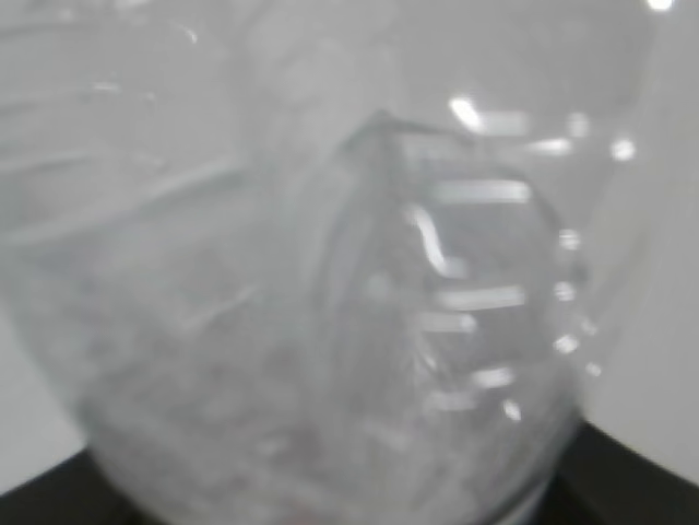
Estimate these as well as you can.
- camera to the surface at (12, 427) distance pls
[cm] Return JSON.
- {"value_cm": 29.7}
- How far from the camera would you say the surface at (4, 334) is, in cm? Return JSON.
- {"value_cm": 30.0}
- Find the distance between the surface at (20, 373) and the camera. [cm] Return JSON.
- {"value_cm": 30.4}
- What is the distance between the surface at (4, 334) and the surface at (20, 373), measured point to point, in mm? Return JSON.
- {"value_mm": 24}
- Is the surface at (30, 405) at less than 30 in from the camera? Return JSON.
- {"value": true}
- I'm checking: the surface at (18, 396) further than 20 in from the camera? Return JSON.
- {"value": false}
